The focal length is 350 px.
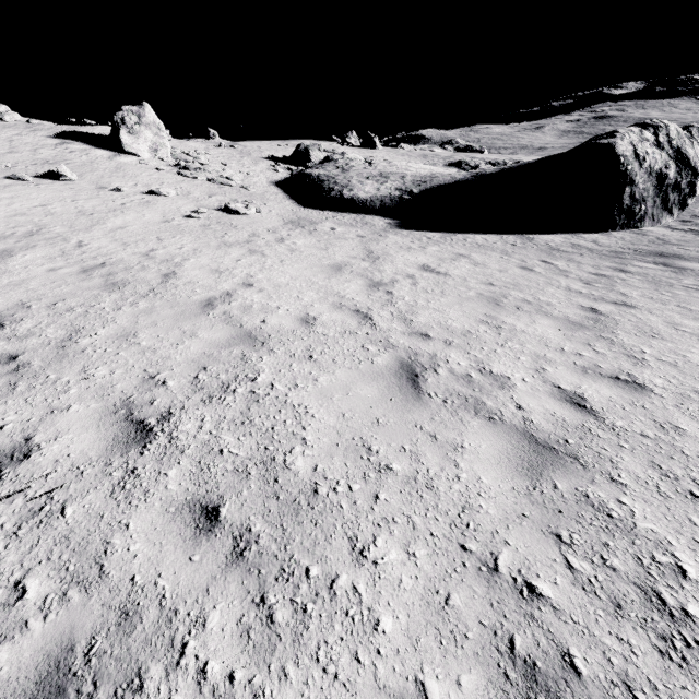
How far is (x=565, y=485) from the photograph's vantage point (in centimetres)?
301

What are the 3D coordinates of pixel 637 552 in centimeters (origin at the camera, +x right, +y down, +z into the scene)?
(205, 144, 249)

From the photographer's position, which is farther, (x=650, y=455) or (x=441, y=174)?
(x=441, y=174)

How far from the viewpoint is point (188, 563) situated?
2.38 metres

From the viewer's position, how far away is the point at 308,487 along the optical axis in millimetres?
2947

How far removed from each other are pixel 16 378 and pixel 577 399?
269 inches

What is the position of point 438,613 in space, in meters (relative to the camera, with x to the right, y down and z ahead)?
(0.55, 1.62, 2.14)

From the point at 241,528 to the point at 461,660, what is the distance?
1.63 meters

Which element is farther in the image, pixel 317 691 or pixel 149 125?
pixel 149 125

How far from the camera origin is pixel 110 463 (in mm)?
3141

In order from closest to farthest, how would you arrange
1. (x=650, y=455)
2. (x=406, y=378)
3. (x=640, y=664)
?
(x=640, y=664), (x=650, y=455), (x=406, y=378)

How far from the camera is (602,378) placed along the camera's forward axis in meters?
4.69

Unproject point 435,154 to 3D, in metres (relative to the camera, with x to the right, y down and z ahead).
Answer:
(13.97, -31.76, 56.94)

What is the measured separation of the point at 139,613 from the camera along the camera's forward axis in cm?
212

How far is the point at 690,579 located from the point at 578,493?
2.54ft

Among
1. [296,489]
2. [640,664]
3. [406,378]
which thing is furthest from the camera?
[406,378]

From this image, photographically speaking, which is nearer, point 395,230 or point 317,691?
point 317,691

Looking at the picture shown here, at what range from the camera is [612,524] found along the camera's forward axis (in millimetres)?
2678

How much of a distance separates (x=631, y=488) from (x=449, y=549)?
1789 millimetres

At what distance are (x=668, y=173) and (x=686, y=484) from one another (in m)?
23.7

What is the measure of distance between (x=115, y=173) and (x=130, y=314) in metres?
17.8

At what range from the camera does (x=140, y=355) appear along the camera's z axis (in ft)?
15.9

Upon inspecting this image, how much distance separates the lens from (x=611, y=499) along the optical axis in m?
2.88
